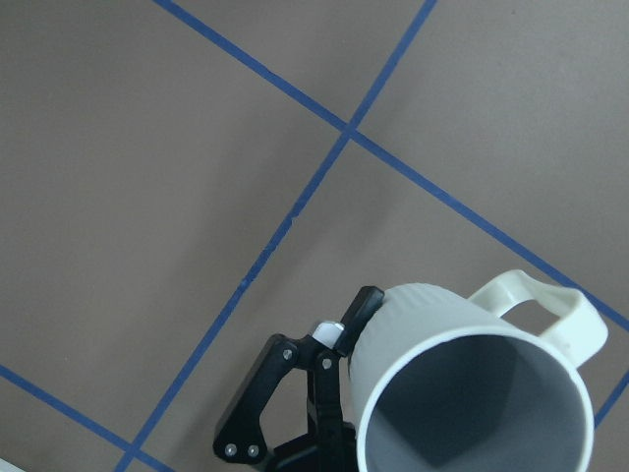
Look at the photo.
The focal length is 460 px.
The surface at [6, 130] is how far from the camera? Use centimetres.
44.1

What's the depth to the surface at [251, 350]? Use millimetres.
469

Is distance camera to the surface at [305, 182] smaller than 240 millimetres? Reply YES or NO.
NO.

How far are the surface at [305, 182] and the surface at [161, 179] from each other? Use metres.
0.141

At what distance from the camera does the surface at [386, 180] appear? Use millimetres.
459

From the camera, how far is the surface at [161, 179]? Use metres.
0.451

